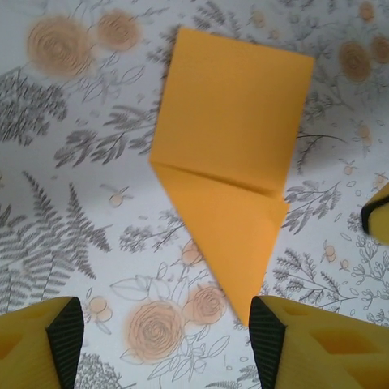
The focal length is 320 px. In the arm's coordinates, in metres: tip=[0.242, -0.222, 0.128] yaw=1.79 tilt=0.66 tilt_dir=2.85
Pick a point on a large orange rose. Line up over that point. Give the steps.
Large orange rose: at (60, 44)
Spot straight below the gripper: (101, 268)
Gap right in the picture ≈ -0.029 m
Gap up in the picture ≈ 0.144 m
Picture right, in the arm's axes = (cos(yaw), sin(yaw)) = (cos(1.79), sin(1.79)) = (-0.217, 0.976)
Picture up, in the arm's axes = (-sin(yaw), cos(yaw)) = (-0.976, -0.217)
Move = gap right * picture right + gap up * picture up = -0.029 * (-0.217, 0.976) + 0.144 * (-0.976, -0.217) = (-0.134, -0.060) m
Target = tip + move = (0.242, -0.222) + (-0.134, -0.060) = (0.108, -0.282) m
Distance to move = sqrt((-0.134)^2 + (-0.060)^2) = 0.147 m
Lined up already (within 0.02 m)? 0.147 >= 0.02, so no
